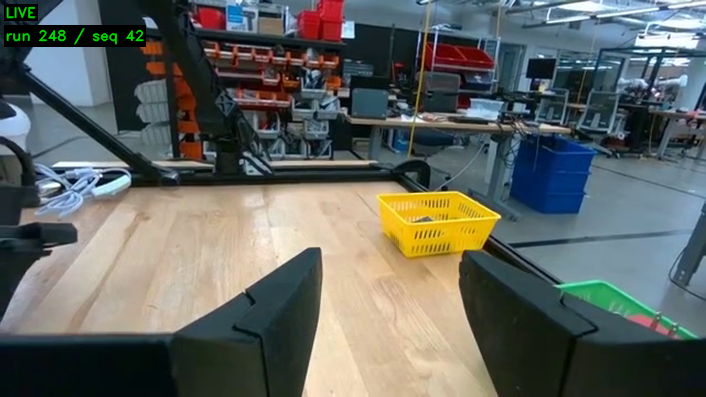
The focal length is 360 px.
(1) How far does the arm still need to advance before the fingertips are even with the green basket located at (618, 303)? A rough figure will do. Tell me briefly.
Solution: I'd say 180 millimetres.
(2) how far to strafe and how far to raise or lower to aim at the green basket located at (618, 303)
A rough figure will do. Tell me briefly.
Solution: Move the gripper 237 millimetres right and 151 millimetres down.
